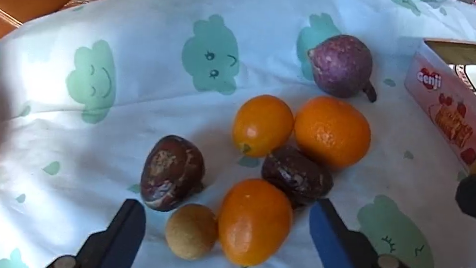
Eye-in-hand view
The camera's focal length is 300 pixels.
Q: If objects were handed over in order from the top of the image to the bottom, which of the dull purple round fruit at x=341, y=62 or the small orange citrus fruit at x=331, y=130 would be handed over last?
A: The small orange citrus fruit.
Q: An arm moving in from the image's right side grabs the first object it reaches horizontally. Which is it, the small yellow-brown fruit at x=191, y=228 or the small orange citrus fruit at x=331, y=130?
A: The small orange citrus fruit.
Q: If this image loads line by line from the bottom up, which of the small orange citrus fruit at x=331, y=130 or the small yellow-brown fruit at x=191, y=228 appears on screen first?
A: The small yellow-brown fruit.
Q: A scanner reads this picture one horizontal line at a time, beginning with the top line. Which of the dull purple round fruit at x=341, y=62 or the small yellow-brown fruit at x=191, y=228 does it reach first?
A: The dull purple round fruit.
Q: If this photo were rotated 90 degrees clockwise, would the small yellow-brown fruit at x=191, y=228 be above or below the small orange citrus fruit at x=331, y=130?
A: Above.
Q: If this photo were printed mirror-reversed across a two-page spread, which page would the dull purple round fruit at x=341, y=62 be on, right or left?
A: Left.
